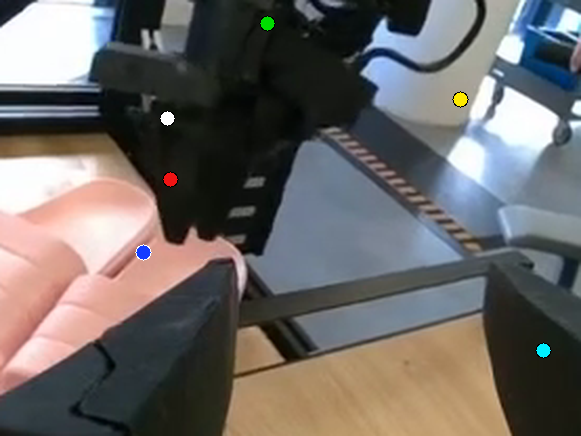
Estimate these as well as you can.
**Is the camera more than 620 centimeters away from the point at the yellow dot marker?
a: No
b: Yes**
a

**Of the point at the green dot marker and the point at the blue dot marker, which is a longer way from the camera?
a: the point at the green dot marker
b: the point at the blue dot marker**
b

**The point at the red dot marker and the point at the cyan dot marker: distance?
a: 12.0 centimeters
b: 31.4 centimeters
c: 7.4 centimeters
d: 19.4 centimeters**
b

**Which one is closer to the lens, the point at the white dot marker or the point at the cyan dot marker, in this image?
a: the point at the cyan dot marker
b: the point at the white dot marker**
a

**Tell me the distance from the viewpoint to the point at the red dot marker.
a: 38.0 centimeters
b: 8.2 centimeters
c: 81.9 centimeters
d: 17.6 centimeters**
a

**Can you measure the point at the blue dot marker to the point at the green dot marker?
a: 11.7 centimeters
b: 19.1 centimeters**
b

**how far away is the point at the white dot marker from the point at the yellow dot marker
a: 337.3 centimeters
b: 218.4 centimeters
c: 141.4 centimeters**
a

